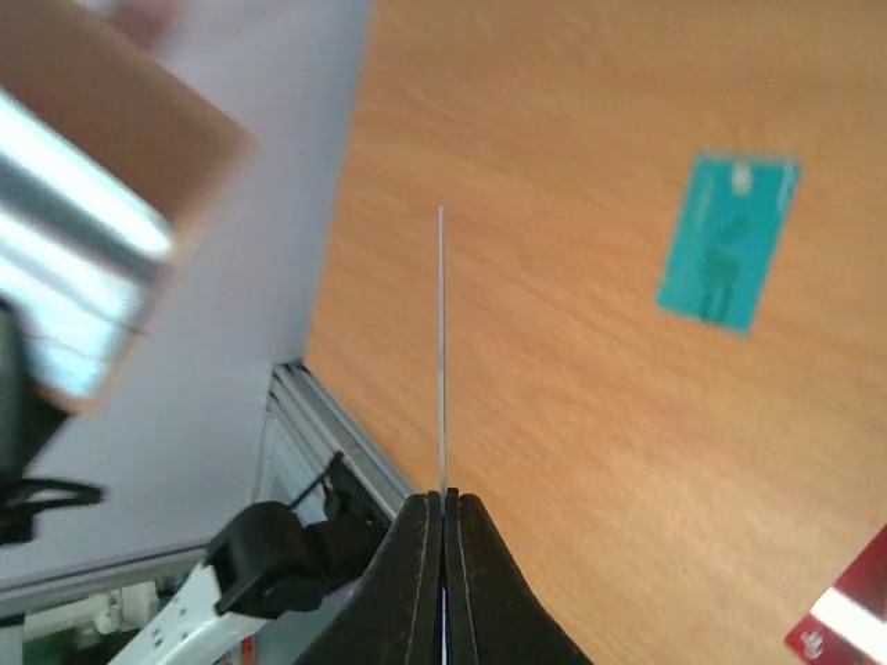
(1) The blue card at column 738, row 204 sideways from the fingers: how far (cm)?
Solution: right: 14.9 cm
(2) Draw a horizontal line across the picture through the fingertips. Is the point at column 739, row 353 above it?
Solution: yes
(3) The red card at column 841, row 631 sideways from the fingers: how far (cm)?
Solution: right: 17.6 cm
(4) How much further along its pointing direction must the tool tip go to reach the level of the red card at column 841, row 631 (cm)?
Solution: 8.7 cm
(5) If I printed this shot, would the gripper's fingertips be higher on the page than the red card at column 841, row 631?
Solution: yes
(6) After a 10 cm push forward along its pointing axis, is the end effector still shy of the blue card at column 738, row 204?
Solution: yes
